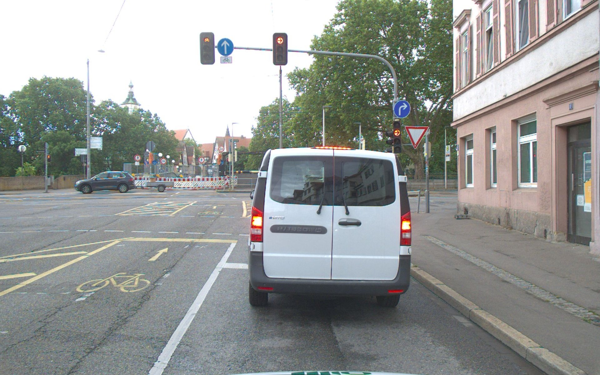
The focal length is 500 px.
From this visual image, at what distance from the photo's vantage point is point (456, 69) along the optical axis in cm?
1950

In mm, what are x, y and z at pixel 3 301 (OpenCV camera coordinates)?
(-3705, 1364, 6201)

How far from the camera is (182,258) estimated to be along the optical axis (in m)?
9.56

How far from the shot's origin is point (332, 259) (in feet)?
17.7

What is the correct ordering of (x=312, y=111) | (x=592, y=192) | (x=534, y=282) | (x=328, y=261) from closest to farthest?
(x=328, y=261)
(x=534, y=282)
(x=592, y=192)
(x=312, y=111)

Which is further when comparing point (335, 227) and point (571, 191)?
point (571, 191)

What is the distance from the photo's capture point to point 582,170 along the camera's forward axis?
11.4 meters

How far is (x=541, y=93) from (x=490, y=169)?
168 inches

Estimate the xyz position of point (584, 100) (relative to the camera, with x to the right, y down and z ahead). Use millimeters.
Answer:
(5714, -1637, 10307)

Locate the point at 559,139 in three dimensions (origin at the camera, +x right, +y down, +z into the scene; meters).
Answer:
(5.76, -0.97, 11.42)

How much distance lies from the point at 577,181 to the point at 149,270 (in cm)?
893

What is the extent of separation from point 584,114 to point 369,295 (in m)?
7.48

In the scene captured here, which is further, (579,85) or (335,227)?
(579,85)

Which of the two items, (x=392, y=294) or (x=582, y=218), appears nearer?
(x=392, y=294)

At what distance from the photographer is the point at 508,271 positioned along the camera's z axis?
27.7 ft

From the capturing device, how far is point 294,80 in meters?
44.9

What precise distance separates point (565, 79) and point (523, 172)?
11.3ft

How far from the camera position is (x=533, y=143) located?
43.4 ft

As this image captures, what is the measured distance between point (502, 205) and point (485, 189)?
1550 mm

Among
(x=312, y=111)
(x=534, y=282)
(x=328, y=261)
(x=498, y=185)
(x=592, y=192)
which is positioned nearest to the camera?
(x=328, y=261)

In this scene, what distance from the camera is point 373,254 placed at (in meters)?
5.47

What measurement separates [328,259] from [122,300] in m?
2.83

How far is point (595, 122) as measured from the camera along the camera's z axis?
9884 millimetres
